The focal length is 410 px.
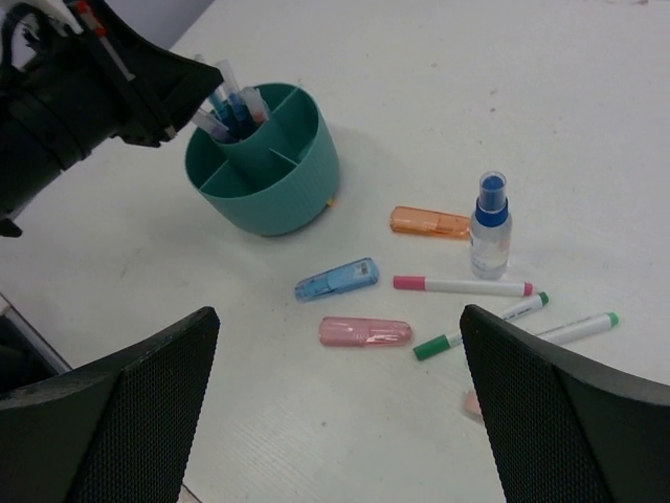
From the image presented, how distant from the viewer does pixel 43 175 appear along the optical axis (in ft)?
0.84

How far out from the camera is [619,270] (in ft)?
1.14

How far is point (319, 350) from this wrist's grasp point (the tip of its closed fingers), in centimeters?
25.2

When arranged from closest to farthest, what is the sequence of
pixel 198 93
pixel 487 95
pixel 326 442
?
pixel 198 93 < pixel 326 442 < pixel 487 95

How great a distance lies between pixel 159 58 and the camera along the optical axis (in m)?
0.30

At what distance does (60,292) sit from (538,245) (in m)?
0.56

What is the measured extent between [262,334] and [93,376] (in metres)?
0.34

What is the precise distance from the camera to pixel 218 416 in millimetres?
390

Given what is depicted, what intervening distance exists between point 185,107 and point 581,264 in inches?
14.08

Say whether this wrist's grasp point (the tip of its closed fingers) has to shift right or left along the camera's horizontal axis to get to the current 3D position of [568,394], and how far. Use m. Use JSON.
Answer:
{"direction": "right", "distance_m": 0.045}

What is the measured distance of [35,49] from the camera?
0.864 feet

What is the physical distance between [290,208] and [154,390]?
316mm

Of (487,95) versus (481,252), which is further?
(487,95)

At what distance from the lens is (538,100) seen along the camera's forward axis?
44.8cm

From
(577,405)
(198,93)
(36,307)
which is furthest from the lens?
(36,307)

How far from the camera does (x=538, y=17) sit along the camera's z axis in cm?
50.1

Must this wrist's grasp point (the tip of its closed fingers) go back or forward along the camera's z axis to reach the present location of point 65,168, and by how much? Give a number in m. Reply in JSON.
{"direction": "forward", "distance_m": 0.120}

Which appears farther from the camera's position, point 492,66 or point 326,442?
point 492,66

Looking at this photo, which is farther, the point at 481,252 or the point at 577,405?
the point at 481,252

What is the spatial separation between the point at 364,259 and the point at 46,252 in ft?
1.51

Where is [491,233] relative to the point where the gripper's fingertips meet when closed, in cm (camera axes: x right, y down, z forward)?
(11.2, -3.6, 15.6)

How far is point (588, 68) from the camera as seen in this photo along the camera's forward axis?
0.45m

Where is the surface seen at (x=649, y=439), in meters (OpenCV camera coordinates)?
(0.043, 0.026, 0.058)

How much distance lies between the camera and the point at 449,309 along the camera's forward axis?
0.37 metres

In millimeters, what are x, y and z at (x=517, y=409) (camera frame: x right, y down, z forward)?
(43, 37, 101)

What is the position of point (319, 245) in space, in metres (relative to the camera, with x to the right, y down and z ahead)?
(-0.025, -0.013, 0.442)

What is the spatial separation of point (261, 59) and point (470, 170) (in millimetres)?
382
